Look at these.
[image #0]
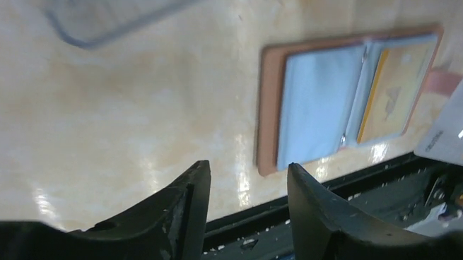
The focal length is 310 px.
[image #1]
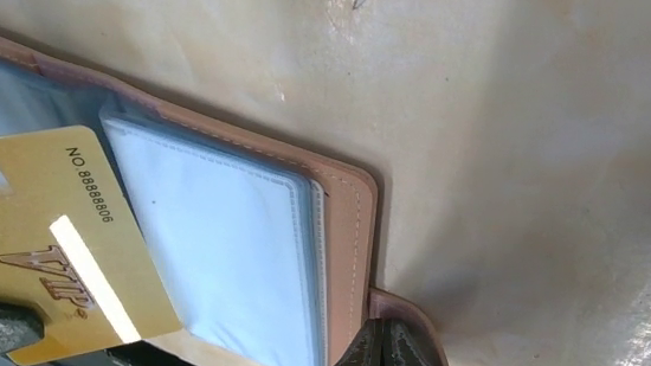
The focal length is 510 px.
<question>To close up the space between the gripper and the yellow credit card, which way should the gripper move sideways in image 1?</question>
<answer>Left</answer>
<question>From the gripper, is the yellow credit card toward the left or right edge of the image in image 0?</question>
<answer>Right</answer>
